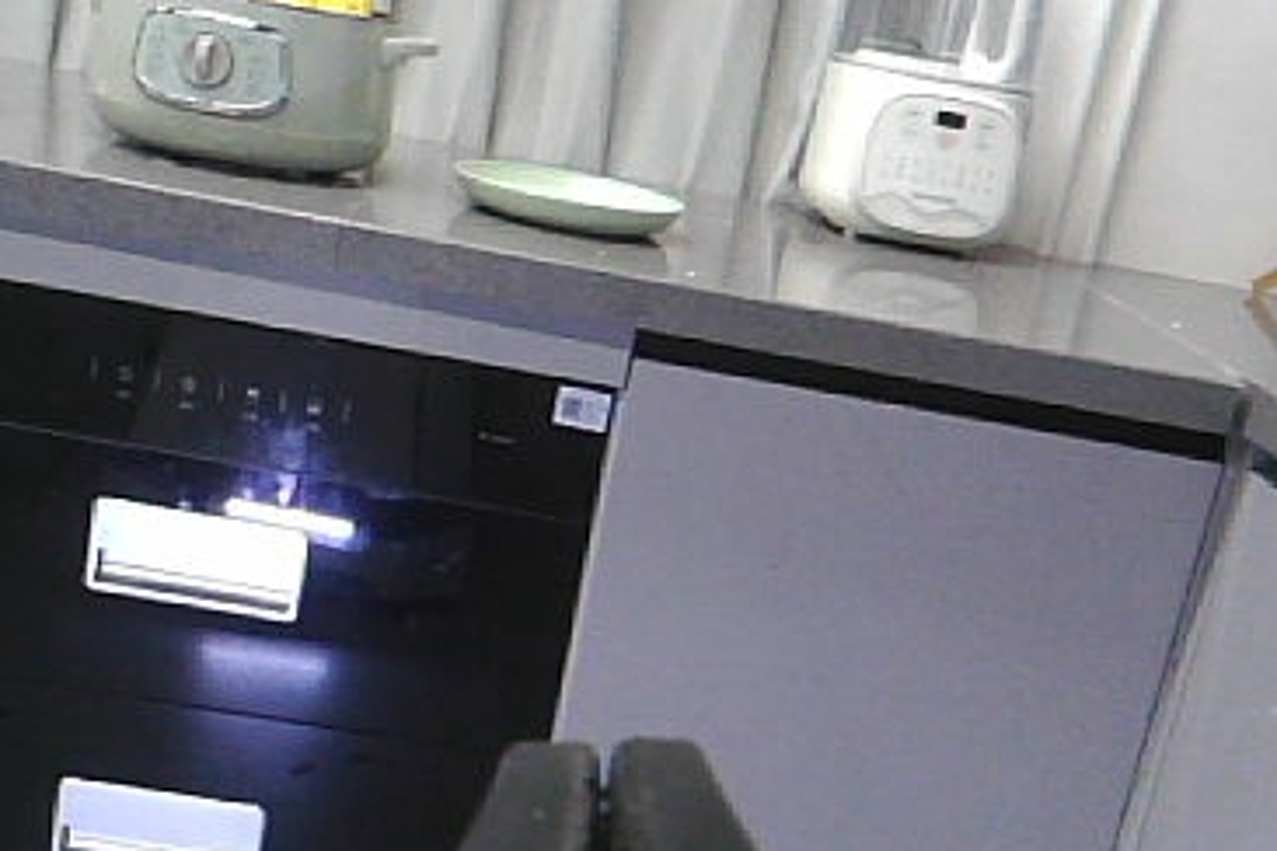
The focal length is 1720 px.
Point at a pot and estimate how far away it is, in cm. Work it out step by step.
Location: (204, 74)
Endpoints: (89, 47), (390, 107)
Size in pixels = √((390 - 89)² + (107 - 47)²) = 307 px
Physical size ≈ 24.0 cm
Depth = focal length · physical size / size in pixels = 1720 · 24.0 / 307 = 134.5 cm
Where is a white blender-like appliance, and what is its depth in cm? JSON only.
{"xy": [926, 85], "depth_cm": 166.0}
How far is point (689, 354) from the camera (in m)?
1.288
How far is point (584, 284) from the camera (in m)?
1.264
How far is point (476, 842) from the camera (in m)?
0.099
